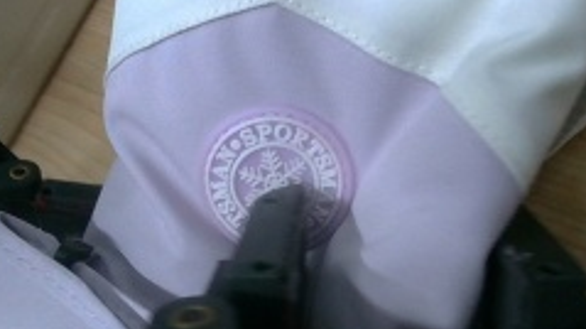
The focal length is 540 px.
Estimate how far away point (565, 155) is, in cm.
11.9
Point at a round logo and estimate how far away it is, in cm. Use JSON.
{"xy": [278, 150], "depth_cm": 9.6}
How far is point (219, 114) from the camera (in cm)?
9.7
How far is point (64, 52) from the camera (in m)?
0.238
